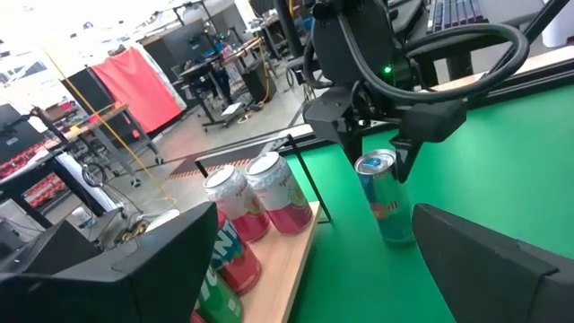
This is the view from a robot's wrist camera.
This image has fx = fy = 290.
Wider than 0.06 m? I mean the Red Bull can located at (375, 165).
no
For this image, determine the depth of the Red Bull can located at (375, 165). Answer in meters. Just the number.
0.352
